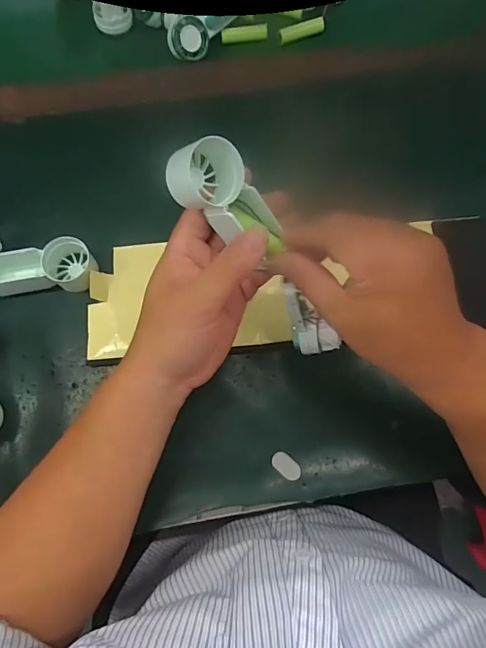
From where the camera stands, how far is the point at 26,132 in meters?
0.424

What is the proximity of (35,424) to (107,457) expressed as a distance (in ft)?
0.382

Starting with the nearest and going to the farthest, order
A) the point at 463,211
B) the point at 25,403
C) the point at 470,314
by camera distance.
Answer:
the point at 25,403 → the point at 470,314 → the point at 463,211

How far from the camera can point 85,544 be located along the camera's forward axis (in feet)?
0.905

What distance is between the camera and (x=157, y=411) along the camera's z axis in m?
0.279

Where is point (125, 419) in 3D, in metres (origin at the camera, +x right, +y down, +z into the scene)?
(-0.075, 0.061, 0.271)

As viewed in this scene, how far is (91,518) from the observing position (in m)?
0.276

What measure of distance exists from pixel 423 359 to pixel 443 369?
0.051 ft

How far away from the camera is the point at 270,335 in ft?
1.184

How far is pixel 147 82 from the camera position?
0.461m

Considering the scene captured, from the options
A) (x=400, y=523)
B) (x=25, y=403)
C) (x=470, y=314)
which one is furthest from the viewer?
(x=400, y=523)

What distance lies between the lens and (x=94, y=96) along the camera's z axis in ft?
1.478

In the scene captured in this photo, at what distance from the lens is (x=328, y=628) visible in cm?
22.9

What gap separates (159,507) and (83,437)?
0.360ft

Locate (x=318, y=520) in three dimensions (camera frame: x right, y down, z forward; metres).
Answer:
(0.065, 0.170, 0.370)

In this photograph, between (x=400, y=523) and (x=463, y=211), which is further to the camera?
(x=400, y=523)

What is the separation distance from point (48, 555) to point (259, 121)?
47.2 centimetres

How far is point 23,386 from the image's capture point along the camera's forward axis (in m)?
0.361

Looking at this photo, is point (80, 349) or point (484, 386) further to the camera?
point (80, 349)

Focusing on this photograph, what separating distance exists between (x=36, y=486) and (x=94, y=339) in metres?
0.132

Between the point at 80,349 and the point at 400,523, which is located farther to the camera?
the point at 400,523

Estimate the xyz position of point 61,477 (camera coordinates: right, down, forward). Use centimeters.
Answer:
(-11.9, 10.0, 27.9)

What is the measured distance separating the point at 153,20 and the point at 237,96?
11.5 centimetres
